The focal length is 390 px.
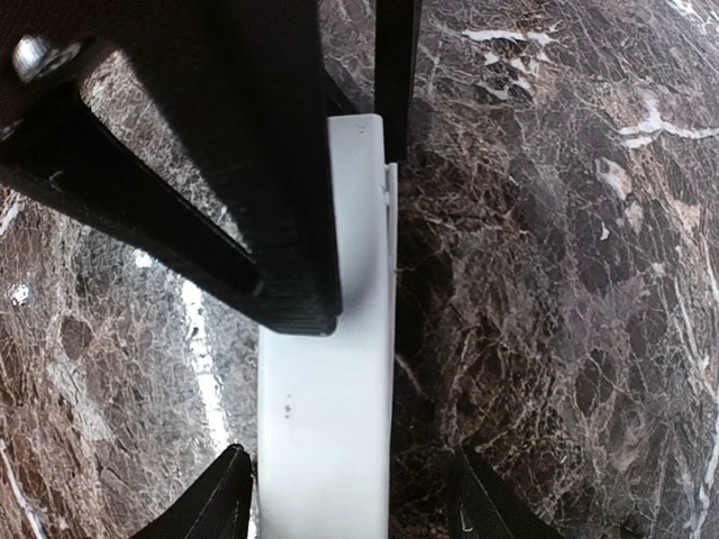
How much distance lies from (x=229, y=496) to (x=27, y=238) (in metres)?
0.140

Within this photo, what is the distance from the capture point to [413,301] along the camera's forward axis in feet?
0.352

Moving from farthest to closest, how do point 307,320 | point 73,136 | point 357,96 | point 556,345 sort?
1. point 357,96
2. point 556,345
3. point 307,320
4. point 73,136

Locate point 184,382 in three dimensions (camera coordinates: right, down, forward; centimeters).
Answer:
(-5.0, 3.4, 10.8)

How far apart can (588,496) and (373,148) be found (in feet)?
0.394

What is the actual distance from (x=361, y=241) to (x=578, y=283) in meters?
0.071

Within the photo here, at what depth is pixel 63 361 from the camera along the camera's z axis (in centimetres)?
11.3

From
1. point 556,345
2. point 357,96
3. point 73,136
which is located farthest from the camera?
point 357,96

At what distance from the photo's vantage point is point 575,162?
112 mm

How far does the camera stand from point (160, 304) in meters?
0.114

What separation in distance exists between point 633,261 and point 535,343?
46mm

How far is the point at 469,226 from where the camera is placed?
111 mm

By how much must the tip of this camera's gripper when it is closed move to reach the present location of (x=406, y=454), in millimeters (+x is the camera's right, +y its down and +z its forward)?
(16, -1, 5)

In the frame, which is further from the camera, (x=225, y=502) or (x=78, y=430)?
(x=78, y=430)

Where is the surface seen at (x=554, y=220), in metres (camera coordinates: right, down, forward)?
(0.065, -0.016, 0.109)

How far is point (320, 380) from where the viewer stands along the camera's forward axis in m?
0.077

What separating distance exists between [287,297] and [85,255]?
105 millimetres

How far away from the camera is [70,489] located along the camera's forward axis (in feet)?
0.335

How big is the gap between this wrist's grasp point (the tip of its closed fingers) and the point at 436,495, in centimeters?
2.7

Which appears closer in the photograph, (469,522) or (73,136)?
(73,136)

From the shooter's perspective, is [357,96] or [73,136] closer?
[73,136]

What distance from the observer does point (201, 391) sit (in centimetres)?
10.7

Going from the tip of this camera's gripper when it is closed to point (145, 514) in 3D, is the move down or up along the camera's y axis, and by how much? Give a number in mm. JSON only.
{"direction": "down", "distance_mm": 30}

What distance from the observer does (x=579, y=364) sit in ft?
0.324

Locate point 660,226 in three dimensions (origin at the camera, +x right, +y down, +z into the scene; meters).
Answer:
(0.110, -0.016, 0.105)

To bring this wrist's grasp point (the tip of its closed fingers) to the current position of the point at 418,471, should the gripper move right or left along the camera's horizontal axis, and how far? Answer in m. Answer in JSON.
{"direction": "right", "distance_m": 0.019}

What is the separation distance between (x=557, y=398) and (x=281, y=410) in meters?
0.078
